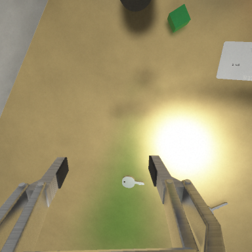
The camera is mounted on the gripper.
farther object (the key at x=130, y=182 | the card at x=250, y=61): key
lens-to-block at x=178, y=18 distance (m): 0.231
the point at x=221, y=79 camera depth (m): 0.267
